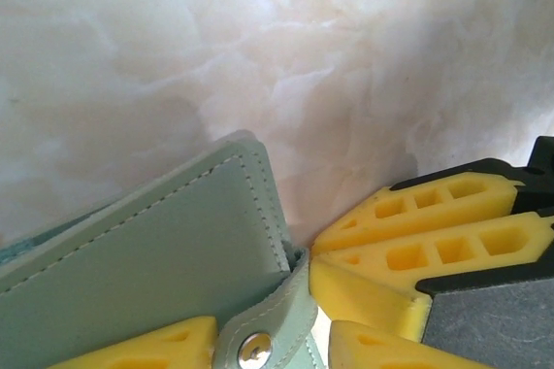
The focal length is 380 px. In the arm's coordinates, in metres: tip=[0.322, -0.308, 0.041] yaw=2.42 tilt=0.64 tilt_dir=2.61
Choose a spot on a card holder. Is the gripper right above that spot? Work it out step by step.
Card holder: at (142, 282)
Going straight down, the gripper lands at: (262, 325)
Offset right in the image: about -0.027 m
Offset up in the image: about 0.020 m
Image right, in the arm's axes = (cos(yaw), sin(yaw)) = (cos(2.42), sin(2.42)) = (-0.751, 0.661)
Image up, in the arm's axes = (-sin(yaw), cos(yaw)) = (-0.661, -0.751)
Move = offset right * image right + offset up * image up = -0.027 * (-0.751, 0.661) + 0.020 * (-0.661, -0.751) = (0.007, -0.033) m
New position = tip + move = (0.322, -0.308) + (0.007, -0.033) = (0.329, -0.341) m
Distance to move = sqrt(0.007^2 + (-0.033)^2) = 0.034 m
Lined up (within 0.02 m)? 0.034 >= 0.02, so no
